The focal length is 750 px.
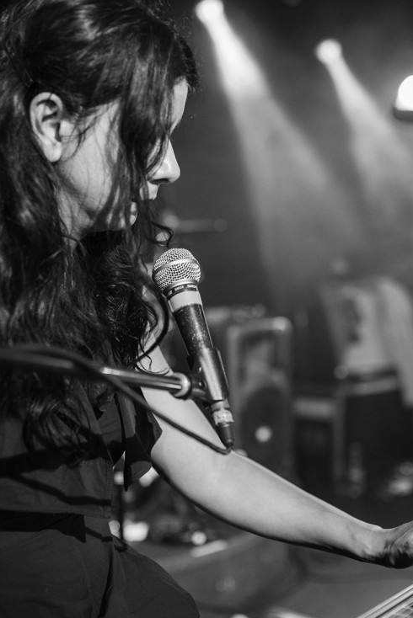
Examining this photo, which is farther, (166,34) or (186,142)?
(186,142)

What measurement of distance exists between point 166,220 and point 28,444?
5118 mm

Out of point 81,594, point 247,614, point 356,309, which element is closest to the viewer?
point 81,594

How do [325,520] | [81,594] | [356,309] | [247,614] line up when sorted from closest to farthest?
[81,594], [325,520], [247,614], [356,309]

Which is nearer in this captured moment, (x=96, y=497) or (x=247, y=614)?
(x=96, y=497)

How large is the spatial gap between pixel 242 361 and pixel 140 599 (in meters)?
4.01

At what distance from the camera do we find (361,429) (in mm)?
7372

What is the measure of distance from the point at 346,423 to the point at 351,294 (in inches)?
51.1

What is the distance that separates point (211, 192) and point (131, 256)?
6709mm

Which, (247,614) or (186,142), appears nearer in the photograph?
(247,614)

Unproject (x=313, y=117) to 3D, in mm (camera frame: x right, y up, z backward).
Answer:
(1247, 2222, -8833)

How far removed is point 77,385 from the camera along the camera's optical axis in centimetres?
148

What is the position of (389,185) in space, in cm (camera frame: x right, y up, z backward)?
(217, 146, -897)

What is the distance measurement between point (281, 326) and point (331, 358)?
166 cm

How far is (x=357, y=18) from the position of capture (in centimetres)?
782

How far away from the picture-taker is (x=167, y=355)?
5347 mm

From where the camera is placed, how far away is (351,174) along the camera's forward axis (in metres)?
8.99

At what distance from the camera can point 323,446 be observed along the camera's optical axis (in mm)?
7301

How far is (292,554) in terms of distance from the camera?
511 cm

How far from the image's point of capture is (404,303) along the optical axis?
772cm

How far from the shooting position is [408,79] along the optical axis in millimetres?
3689

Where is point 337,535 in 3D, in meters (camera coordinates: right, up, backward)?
(0.29, -0.51, -1.65)

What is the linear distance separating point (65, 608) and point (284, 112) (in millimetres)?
7951
